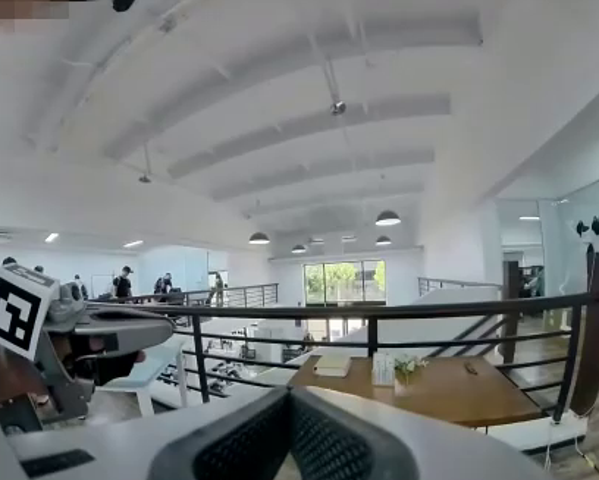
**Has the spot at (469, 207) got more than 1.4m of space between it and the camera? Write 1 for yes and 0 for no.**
1

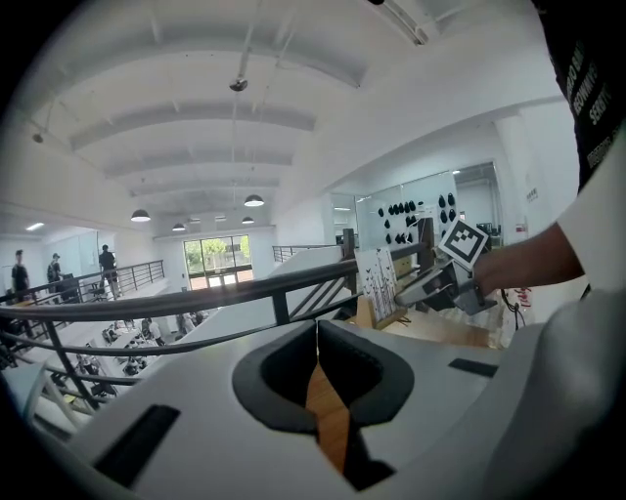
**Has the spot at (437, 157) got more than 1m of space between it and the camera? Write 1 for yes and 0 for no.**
1

